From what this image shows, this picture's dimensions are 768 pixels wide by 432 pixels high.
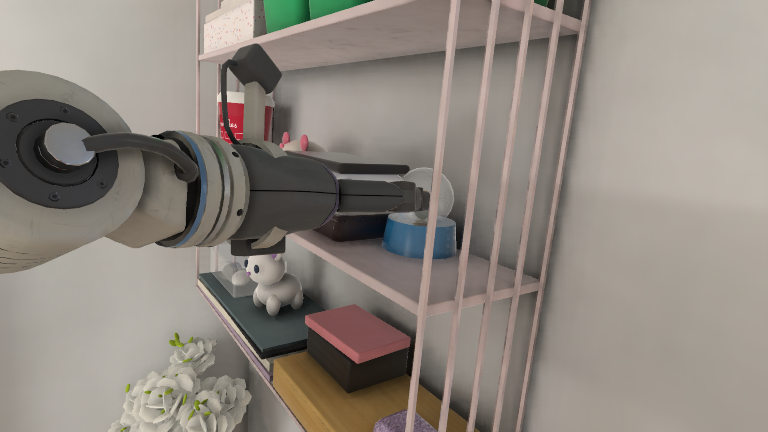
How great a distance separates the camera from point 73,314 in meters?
0.809

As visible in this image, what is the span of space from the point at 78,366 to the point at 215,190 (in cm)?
84.4

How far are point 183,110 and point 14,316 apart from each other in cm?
45.7

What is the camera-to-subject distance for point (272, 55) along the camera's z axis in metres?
0.607

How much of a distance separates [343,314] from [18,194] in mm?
431

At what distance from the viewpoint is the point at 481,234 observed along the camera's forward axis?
44.0 cm

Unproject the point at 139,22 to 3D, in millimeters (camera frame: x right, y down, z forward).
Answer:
(-427, -338, 775)

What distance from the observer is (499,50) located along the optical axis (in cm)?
41.2

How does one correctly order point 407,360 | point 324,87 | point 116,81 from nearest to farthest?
point 407,360, point 324,87, point 116,81

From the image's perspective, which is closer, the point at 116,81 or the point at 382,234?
the point at 382,234

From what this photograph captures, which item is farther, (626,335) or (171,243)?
(626,335)

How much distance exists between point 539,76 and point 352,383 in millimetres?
352

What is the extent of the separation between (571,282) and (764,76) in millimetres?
185

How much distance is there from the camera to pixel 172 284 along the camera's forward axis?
2.950 ft

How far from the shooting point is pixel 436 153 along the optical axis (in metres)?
0.279

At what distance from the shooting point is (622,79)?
12.73 inches

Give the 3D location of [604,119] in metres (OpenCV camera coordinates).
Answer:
(0.166, -0.073, 0.335)

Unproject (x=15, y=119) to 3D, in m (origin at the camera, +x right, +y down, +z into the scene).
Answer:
(-0.122, -0.032, 0.147)

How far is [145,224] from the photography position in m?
0.198

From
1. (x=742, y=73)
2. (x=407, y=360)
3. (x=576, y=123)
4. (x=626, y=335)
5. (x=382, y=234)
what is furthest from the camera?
(x=407, y=360)

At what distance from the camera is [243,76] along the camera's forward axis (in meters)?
0.260

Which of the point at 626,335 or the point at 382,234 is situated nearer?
the point at 626,335

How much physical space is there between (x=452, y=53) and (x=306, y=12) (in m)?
0.257
